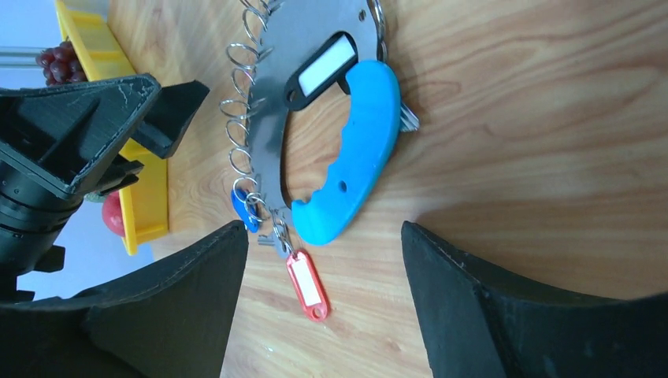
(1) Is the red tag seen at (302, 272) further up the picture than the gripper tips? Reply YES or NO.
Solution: NO.
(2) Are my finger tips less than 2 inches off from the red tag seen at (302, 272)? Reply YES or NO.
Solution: NO.
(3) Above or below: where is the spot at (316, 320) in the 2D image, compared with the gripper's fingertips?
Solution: Below.
